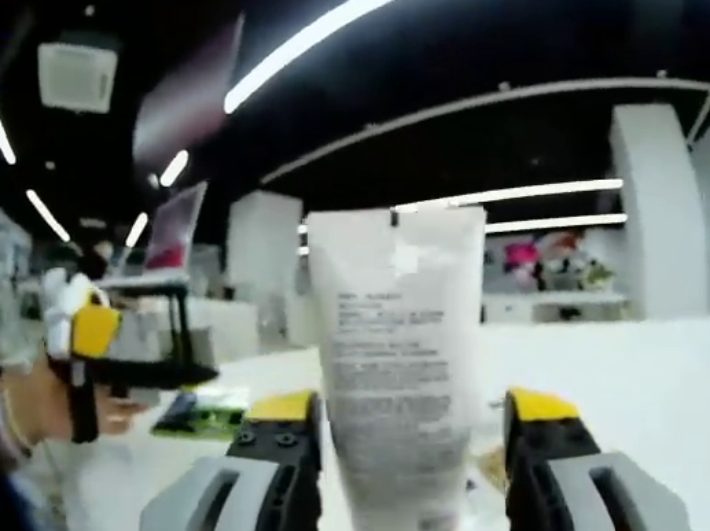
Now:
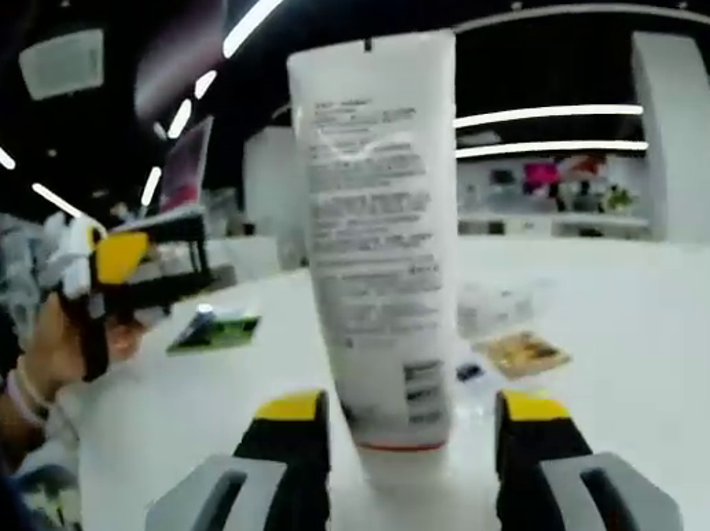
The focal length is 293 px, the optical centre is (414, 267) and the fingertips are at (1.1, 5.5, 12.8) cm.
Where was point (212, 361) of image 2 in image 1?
[196, 450]
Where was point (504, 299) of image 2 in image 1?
[492, 410]
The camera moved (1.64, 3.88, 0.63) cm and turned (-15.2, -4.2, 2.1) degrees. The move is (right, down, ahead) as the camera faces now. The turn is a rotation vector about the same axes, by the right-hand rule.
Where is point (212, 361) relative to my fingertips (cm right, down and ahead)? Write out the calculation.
In image 1: (196, 450)
Lens distortion: too large to triangulate
Depth by eye ≈ 23.9 cm
Right of the camera ≈ -21.0 cm
Down from the camera ≈ 9.8 cm
From the fingertips = (right, down, depth) - fingertips = (-21.0, 9.8, 23.9) - (1.1, 5.5, 12.8) = (-22.1, 4.3, 11.1) cm
Is that point where the fingertips would close? no
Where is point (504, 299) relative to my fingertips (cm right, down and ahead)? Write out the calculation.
In image 1: (492, 410)
Lens distortion: too large to triangulate
Depth by eye ≈ 29.5 cm
Right of the camera ≈ 9.5 cm
Down from the camera ≈ 3.4 cm
From the fingertips = (right, down, depth) - fingertips = (9.5, 3.4, 29.5) - (1.1, 5.5, 12.8) = (8.4, -2.1, 16.7) cm
Is that point where the fingertips would close? no
